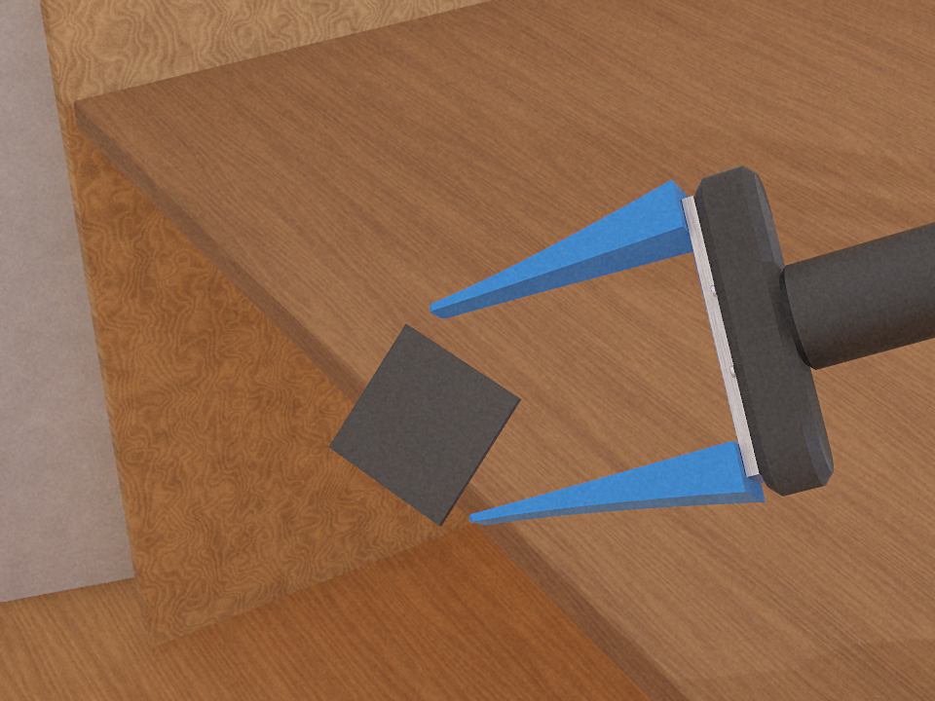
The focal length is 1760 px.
How long would a straight line from pixel (48, 204) to the tile near (424, 424) be (m)? Number only.
1.12
depth from camera for pixel (48, 204)
[m] Number only.
1.78
In the actual world, pixel (843, 457) is how far from pixel (101, 454) (m)? Number only.
1.07
Between pixel (284, 193) and pixel (714, 299), what's closest to the camera?
pixel (714, 299)
What distance is the tile near (424, 424) from the camera at (m)? Number only.
0.75
Is pixel (843, 457) or pixel (101, 454) the nearer one?
pixel (843, 457)
